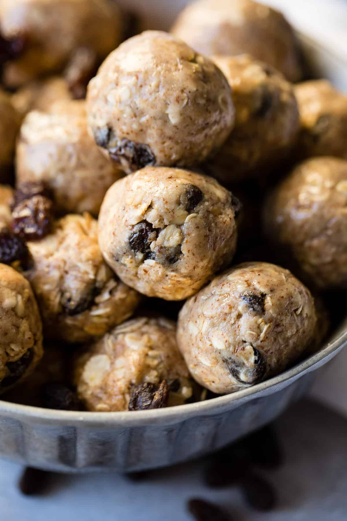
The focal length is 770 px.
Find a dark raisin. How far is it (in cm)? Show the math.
Location: (80, 71)
Edges: (74, 98), (87, 47)
Apparent size = √((87 − 74)² + (98 − 47)²) = 53 px
Actual size ≈ 1.6 cm
Distance = focal length × actual size / apparent size = 770 × 1.6 / 53 = 23.2 cm
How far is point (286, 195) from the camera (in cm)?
20.2
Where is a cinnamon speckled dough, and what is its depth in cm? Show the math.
Location: (158, 104)
Edges: (88, 91), (233, 117)
Apparent size = √((233 − 88)² + (117 − 91)²) = 147 px
Actual size ≈ 3.4 cm
Distance = focal length × actual size / apparent size = 770 × 3.4 / 147 = 17.8 cm
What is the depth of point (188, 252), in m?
0.169
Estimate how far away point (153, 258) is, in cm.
17.0
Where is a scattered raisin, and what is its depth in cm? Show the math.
Location: (33, 218)
Edges: (20, 235), (46, 198)
Apparent size = √((46 − 20)² + (235 − 198)²) = 45 px
Actual size ≈ 1.1 cm
Distance = focal length × actual size / apparent size = 770 × 1.1 / 45 = 18.8 cm
